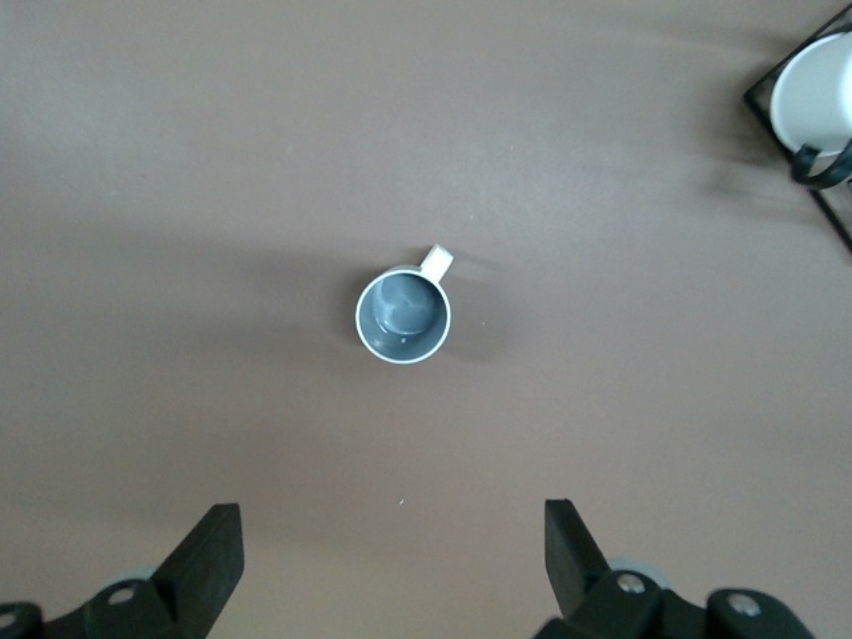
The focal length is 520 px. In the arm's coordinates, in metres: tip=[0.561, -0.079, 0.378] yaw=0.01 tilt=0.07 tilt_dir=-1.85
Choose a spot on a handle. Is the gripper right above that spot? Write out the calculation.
Handle: at (439, 258)
Where the gripper would land: (422, 315)
Offset right in the picture ≈ 0.019 m
Offset up in the picture ≈ 0.058 m
Picture right, in the arm's axes = (cos(yaw), sin(yaw)) = (cos(0.01), sin(0.01)) = (1.000, 0.010)
Picture up, in the arm's axes = (-sin(yaw), cos(yaw)) = (-0.010, 1.000)
Move = offset right · picture right + offset up · picture up = 0.019 · (1.000, 0.010) + 0.058 · (-0.010, 1.000) = (0.018, 0.058) m
Goal = tip + move = (0.561, -0.079) + (0.018, 0.058) = (0.579, -0.021) m
Length of the move = √(0.018² + 0.058²) = 0.061 m
Lined up (within 0.02 m)? 0.061 ≥ 0.02, so no
